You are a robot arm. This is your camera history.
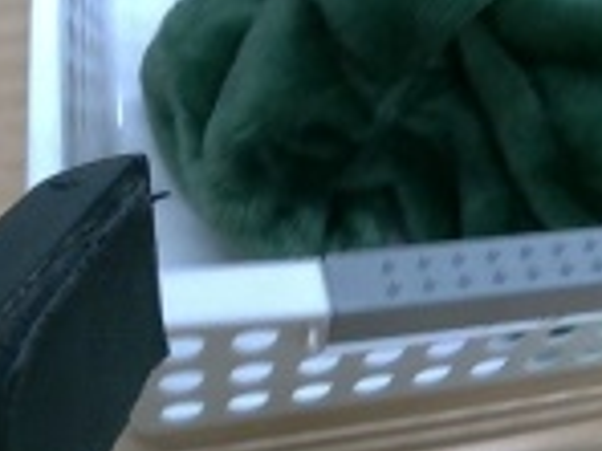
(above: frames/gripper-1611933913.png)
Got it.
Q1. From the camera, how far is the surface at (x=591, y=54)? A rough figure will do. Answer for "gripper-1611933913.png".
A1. 0.20 m

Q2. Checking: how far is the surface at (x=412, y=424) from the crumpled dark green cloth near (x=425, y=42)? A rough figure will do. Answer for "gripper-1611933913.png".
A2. 0.09 m

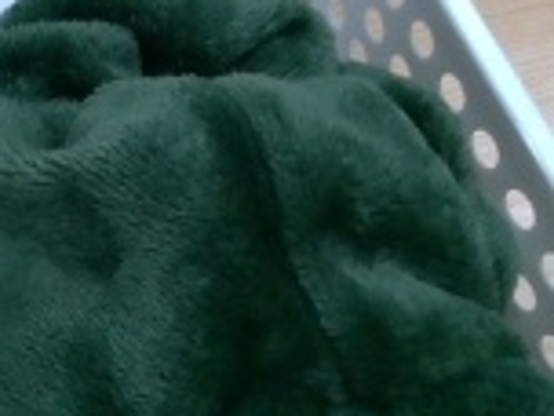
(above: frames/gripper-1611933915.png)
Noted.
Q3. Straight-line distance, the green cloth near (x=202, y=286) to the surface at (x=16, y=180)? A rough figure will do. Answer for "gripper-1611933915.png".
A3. 0.03 m

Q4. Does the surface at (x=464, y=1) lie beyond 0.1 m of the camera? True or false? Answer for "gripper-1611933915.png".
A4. true

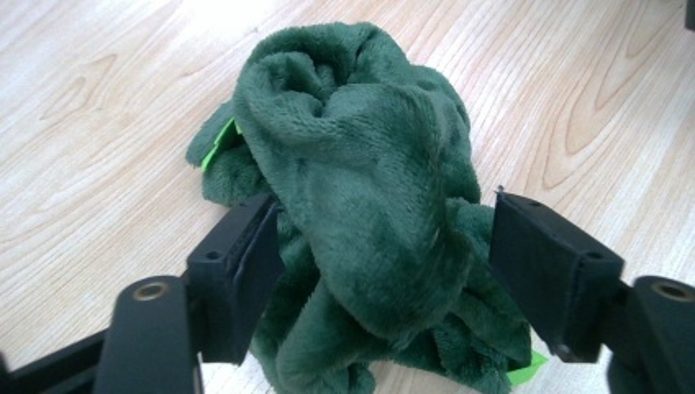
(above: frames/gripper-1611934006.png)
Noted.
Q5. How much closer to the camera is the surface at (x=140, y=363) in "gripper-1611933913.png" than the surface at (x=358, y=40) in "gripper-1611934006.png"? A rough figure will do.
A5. 0.07 m

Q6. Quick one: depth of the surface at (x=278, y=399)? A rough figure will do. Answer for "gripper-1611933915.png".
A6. 0.13 m

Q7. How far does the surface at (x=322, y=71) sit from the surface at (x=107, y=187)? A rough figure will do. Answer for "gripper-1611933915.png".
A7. 0.07 m

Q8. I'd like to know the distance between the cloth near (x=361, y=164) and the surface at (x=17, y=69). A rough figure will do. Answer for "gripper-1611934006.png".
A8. 0.26 m

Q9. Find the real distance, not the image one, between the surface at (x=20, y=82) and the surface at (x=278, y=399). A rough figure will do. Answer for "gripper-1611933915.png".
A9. 0.08 m

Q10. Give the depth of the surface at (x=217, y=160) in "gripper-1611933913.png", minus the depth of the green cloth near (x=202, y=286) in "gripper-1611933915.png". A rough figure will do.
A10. 0.08 m

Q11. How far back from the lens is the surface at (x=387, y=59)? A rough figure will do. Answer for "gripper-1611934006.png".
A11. 0.17 m

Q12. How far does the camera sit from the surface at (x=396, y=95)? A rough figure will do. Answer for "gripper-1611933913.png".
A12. 0.21 m

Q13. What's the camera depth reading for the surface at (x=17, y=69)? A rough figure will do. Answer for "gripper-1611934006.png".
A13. 0.23 m

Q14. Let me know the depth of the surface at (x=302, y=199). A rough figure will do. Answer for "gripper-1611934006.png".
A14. 0.13 m

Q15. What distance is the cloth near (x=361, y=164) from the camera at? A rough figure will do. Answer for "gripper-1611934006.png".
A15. 0.11 m

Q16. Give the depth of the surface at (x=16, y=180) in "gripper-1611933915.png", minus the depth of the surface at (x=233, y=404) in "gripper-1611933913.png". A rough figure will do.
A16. -0.08 m

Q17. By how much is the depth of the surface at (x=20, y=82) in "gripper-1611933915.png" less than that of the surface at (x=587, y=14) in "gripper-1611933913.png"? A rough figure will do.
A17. 0.05 m

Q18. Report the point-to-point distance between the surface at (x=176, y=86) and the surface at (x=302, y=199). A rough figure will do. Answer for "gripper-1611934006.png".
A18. 0.16 m

